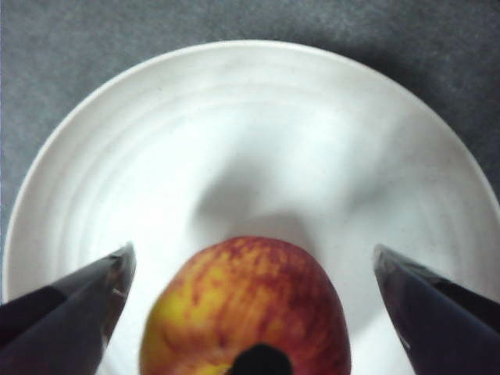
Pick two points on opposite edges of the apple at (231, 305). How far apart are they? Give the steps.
Actual size ≈ 6.0 cm
Opposite edges: (153, 305), (341, 305)
Size in pixels = 341 − 153 = 188 px
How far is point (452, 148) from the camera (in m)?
0.133
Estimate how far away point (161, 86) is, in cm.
14.2
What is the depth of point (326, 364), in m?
0.096
